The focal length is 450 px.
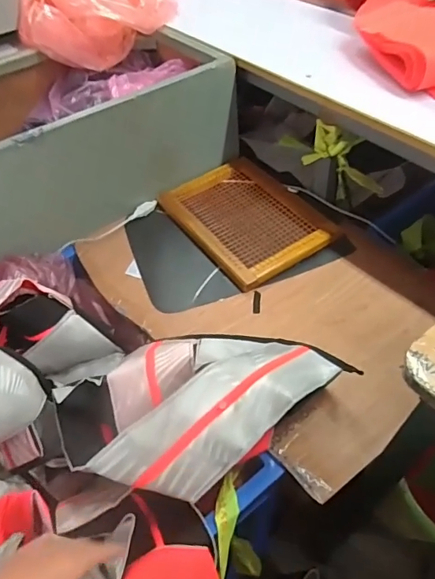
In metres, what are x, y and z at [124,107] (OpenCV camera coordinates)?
(-0.171, -0.335, 0.832)

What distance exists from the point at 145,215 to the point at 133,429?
0.509m

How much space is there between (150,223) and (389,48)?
0.545 m

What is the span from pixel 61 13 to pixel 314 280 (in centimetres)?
79.3

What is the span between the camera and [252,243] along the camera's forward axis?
0.870m

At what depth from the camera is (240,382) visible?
623 millimetres

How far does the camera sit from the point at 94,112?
81.2 centimetres

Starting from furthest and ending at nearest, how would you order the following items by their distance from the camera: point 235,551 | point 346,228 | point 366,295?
point 346,228, point 366,295, point 235,551

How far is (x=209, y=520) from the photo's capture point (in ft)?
1.904

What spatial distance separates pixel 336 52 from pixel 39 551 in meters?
0.933

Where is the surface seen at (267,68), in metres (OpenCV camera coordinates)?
(0.098, -0.435, 0.889)

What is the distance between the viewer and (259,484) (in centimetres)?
61.4

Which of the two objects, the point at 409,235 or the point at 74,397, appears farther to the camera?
the point at 409,235

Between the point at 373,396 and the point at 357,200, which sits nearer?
the point at 373,396

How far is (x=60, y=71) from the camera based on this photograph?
1074 mm

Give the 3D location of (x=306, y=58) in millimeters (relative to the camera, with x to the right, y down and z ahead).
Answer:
(173, -452, 886)

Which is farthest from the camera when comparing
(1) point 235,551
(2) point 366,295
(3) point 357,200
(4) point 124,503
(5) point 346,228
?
(3) point 357,200

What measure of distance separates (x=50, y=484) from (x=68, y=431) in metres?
0.124

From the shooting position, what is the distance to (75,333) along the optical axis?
0.745 metres

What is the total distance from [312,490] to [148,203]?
0.649 m

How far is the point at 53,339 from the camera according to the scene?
73.0 cm

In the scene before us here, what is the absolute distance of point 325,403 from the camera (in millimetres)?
666

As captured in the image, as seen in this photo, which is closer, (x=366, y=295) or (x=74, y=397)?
(x=74, y=397)
